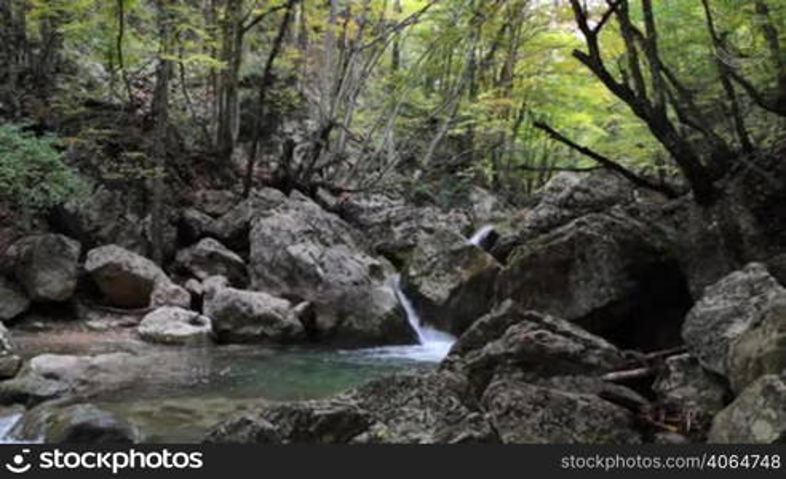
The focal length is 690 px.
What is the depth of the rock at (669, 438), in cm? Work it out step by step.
Endpoints: (652, 440), (689, 440)
Actual size: about 25.8 cm
Size in the image = 689 - 652 = 37 px
Depth = focal length * actual size / size in the image = 690 * 25.8 / 37 = 481.1 cm
